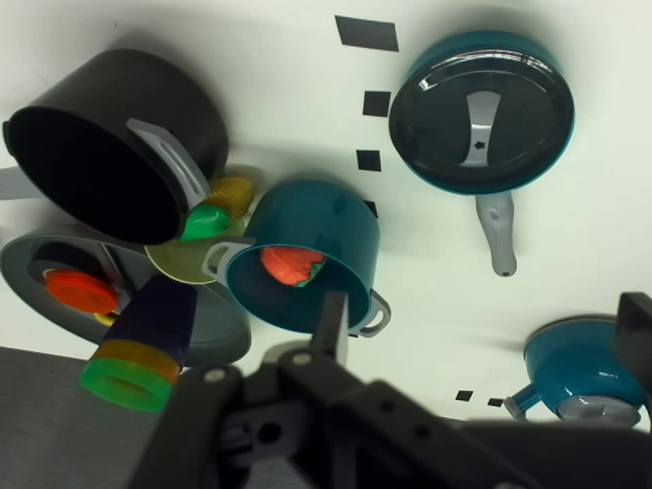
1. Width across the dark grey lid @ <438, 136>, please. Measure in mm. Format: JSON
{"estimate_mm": 113}
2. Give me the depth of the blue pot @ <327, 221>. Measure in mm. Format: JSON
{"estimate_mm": 366}
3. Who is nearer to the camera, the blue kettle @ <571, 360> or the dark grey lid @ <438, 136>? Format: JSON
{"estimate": "dark grey lid"}
